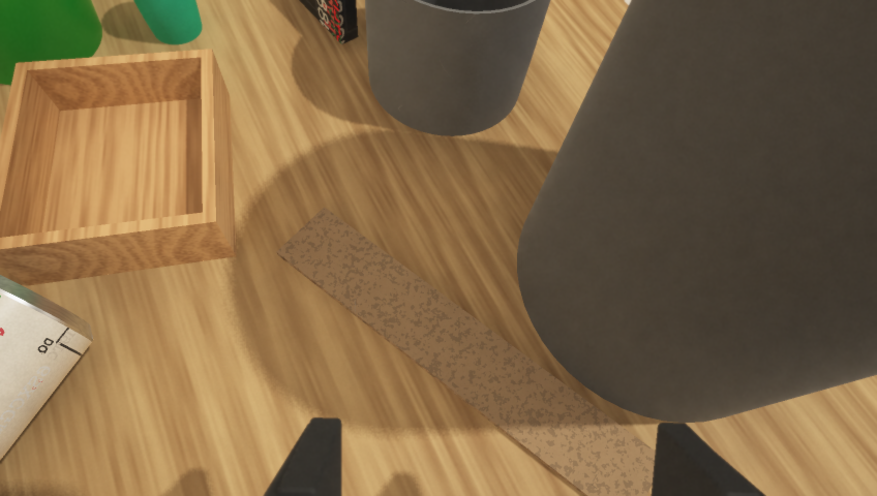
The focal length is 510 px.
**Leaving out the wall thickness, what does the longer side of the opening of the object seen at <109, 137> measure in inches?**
3

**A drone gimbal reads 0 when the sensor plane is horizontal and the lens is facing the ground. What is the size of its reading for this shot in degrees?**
28

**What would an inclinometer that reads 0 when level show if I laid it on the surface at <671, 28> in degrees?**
90

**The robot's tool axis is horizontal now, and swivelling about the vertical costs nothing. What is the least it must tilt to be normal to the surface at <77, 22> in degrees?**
7

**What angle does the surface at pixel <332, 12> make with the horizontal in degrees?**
90

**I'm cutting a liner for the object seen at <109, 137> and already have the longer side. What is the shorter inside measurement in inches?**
3

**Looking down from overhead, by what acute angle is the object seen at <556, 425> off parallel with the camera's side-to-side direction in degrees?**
37

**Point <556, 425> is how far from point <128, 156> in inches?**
9

